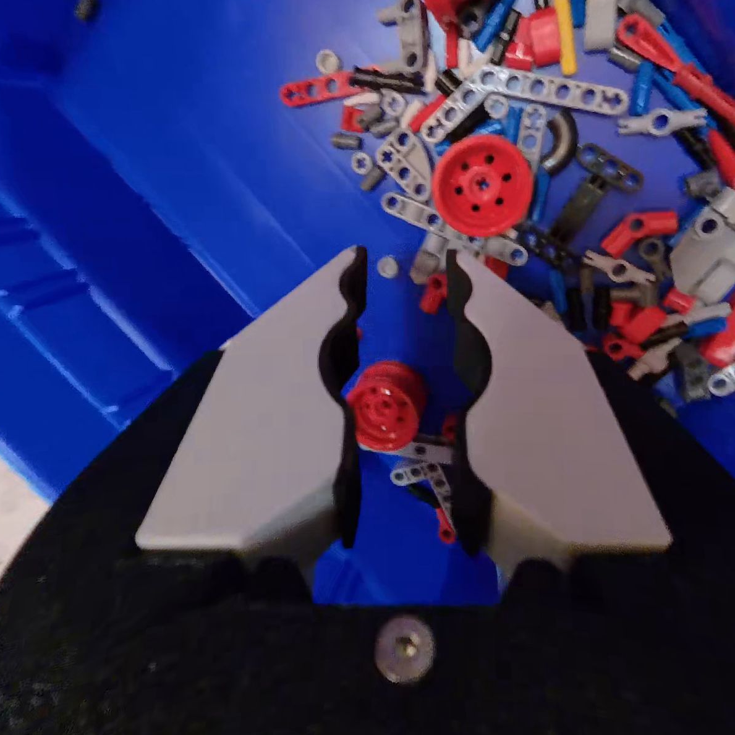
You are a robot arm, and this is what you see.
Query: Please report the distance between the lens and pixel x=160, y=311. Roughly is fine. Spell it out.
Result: nineteen centimetres
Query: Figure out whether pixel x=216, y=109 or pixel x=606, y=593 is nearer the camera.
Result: pixel x=606, y=593
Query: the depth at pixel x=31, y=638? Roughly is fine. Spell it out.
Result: six centimetres
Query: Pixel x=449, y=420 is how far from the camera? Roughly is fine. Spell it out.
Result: twenty-one centimetres
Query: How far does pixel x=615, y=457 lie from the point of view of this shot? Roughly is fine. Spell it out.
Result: seven centimetres
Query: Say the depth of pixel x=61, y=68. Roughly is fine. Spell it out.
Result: twenty centimetres
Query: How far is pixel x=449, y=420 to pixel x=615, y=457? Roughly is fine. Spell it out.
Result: thirteen centimetres
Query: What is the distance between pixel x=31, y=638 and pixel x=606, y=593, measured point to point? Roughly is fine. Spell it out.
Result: six centimetres
